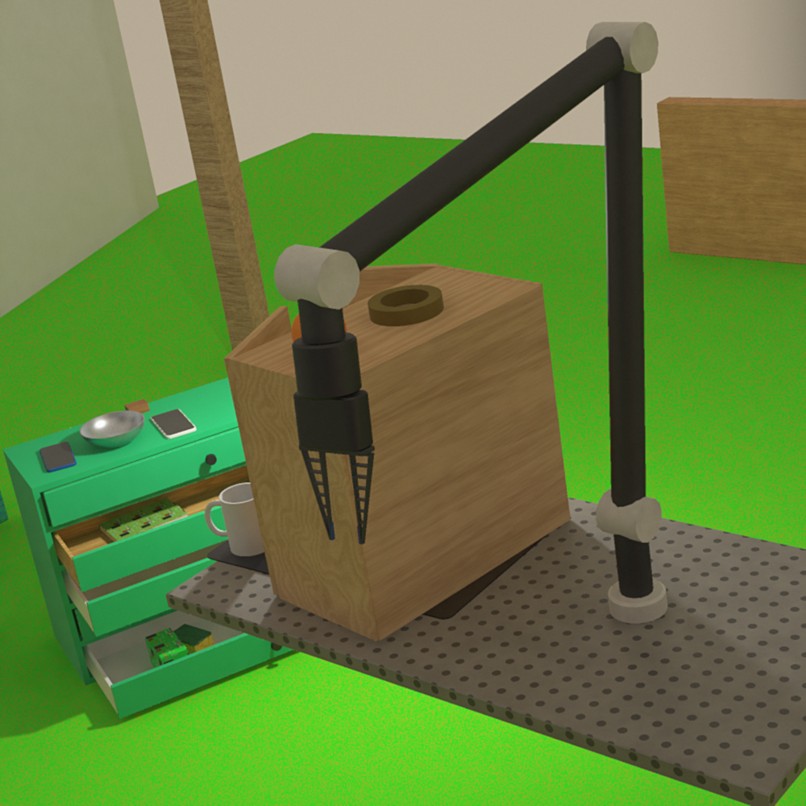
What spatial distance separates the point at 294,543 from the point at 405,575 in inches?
7.16

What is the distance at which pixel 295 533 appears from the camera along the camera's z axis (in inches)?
90.87

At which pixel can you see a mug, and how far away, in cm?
(238, 520), 253.9 cm

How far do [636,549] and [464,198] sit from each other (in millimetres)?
4968

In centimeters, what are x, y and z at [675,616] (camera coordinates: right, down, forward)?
(39.3, 30.7, 220.3)

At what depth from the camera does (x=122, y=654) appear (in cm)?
369.4

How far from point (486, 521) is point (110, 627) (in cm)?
132.5

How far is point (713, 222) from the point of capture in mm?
5697

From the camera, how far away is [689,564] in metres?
2.329

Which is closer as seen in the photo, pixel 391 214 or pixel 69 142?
pixel 391 214

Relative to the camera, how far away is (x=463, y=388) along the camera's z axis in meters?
2.276

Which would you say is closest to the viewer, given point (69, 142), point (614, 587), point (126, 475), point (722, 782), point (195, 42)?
point (722, 782)

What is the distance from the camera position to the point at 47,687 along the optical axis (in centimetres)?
364.3

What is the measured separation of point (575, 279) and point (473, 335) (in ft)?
11.629

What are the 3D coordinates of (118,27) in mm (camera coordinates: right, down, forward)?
(-1367, -1804, 7333)

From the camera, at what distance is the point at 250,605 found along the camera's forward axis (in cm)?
241.6

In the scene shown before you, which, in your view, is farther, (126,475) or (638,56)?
(126,475)

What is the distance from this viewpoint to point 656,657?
2114mm
